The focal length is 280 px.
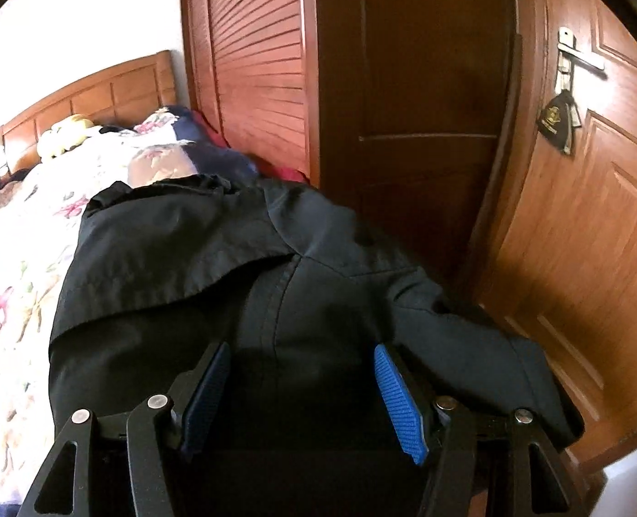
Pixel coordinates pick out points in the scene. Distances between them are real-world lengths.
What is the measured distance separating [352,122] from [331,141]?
0.047 metres

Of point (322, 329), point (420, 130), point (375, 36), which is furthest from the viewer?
point (420, 130)

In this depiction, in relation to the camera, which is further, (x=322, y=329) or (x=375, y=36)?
(x=375, y=36)

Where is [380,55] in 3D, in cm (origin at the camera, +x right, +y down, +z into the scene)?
(10.1, -31.8, 35.4)

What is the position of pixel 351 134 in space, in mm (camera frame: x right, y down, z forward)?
(54, -194, 418)

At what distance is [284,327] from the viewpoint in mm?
118

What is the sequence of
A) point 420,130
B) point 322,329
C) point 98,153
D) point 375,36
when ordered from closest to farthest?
point 322,329
point 375,36
point 420,130
point 98,153

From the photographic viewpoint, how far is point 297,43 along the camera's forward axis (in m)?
0.351

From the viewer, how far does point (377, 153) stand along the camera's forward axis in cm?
46.6

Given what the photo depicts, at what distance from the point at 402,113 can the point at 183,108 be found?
1462 millimetres

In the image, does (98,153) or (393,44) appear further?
(98,153)

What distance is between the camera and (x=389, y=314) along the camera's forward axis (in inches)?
4.83

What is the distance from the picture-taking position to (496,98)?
0.537 metres

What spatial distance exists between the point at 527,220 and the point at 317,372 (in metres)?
0.926

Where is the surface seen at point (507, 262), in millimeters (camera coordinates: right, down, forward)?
(668, 4, 849)

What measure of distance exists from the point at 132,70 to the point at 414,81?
195.1 cm

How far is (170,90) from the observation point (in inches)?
61.11

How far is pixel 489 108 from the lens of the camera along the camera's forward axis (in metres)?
0.546

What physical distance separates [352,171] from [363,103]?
11.9 cm

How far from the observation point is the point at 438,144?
0.531 metres

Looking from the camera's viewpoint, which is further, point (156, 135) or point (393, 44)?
point (156, 135)

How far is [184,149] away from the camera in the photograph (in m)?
0.666

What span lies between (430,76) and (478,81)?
179 millimetres
